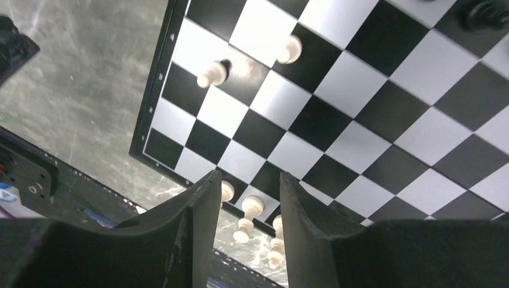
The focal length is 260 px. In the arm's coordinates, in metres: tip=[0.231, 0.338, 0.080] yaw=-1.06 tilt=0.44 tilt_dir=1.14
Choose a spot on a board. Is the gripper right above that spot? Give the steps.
Board: pixel (336, 120)
Spot straight below the gripper: (270, 134)
Error right in the image ≈ 0.045 m
Error up in the image ≈ 0.017 m
Image right, in the arm's axes = (cos(yaw), sin(yaw)) = (cos(-1.06), sin(-1.06)) = (0.489, -0.872)
Image up, in the arm's axes = (-sin(yaw), cos(yaw)) = (0.872, 0.489)
Move = error right × image right + error up × image up = 0.045 × (0.489, -0.872) + 0.017 × (0.872, 0.489) = (0.037, -0.031) m
Target = tip + move = (0.231, 0.338) + (0.037, -0.031) = (0.268, 0.307) m
Distance to move = √(0.037² + (-0.031)²) = 0.048 m
Lined up (within 0.02 m)? 0.048 ≥ 0.02, so no
